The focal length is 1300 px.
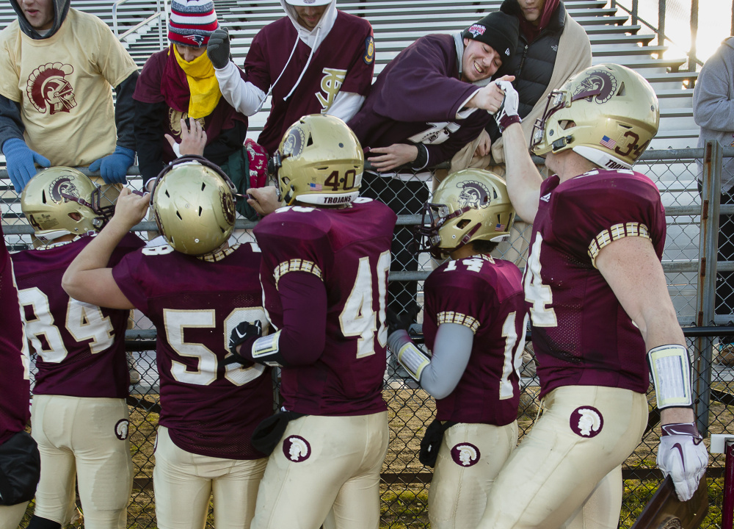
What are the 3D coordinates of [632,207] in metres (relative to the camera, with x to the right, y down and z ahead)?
(0.81, -0.17, 3.98)

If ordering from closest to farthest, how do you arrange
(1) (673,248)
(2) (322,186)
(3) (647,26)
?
1. (2) (322,186)
2. (1) (673,248)
3. (3) (647,26)

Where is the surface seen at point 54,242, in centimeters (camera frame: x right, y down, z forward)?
(-147, -10, 612)

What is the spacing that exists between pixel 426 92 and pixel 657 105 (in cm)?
188

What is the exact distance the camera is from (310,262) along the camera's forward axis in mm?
4484

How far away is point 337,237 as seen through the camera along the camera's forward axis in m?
4.63

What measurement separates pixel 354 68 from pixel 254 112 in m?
0.60

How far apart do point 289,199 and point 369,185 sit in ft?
7.31

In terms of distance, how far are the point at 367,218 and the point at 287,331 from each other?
0.69 meters

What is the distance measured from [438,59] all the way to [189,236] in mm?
2175

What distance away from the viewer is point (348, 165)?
4.87 meters

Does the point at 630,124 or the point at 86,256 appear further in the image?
the point at 86,256

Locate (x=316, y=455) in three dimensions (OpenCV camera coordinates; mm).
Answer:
(-181, 688, 4676)

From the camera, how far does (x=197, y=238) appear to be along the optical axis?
4984 mm

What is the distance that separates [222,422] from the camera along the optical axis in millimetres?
5273

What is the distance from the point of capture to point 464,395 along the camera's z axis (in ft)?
16.9

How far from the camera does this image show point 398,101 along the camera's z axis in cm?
652

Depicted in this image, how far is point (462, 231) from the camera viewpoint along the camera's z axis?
5.38 metres

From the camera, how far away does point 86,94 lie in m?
7.89

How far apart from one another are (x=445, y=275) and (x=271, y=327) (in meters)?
0.81

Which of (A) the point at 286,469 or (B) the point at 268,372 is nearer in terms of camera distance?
(A) the point at 286,469

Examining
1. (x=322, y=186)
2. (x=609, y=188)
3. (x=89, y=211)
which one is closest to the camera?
(x=609, y=188)

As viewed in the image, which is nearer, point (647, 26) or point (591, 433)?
point (591, 433)
